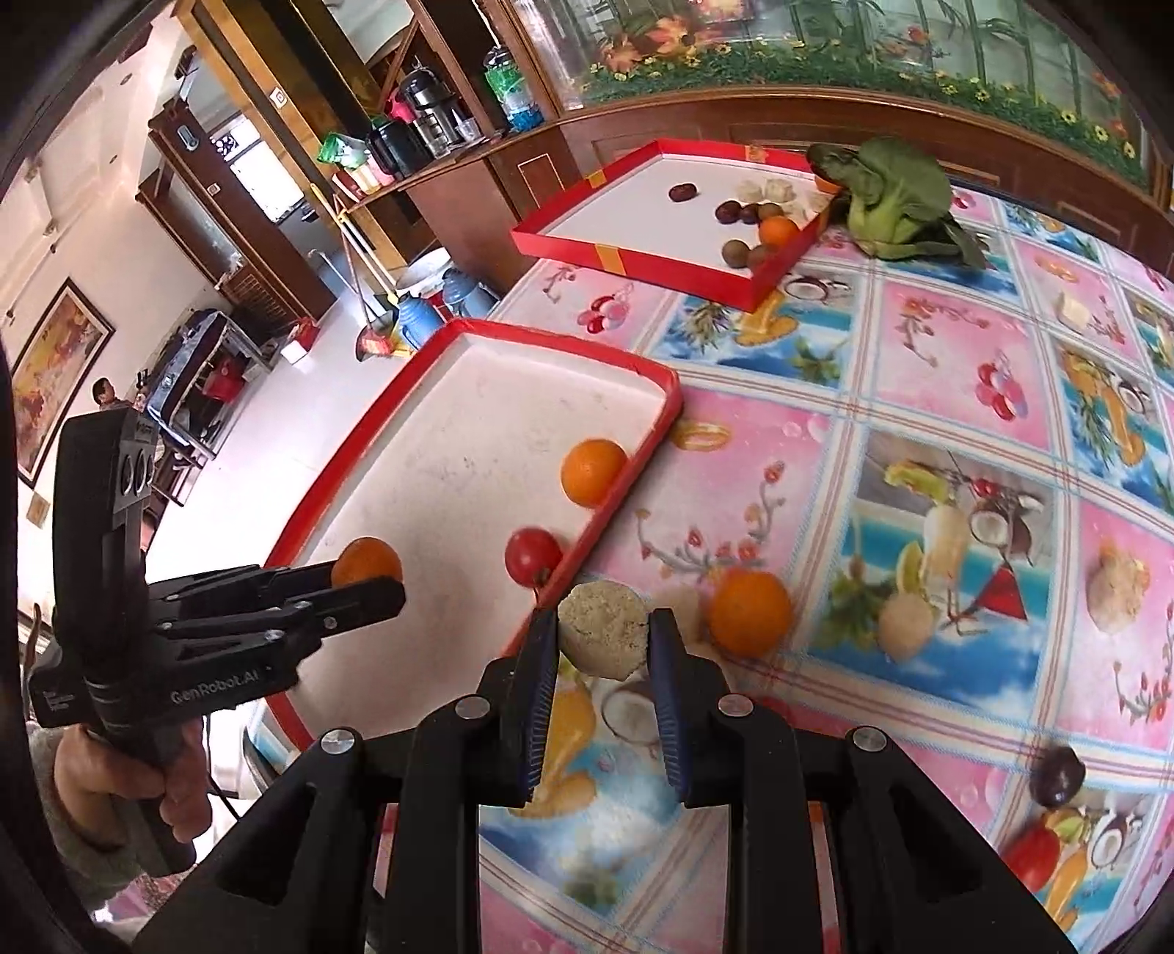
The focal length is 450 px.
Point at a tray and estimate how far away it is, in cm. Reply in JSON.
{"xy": [617, 220], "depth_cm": 38.8}
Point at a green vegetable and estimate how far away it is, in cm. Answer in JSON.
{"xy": [899, 207], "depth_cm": 22.6}
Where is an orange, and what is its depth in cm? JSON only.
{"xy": [593, 465], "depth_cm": 21.8}
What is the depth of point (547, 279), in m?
0.368
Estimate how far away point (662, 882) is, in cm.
14.3
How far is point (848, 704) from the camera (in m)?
0.158
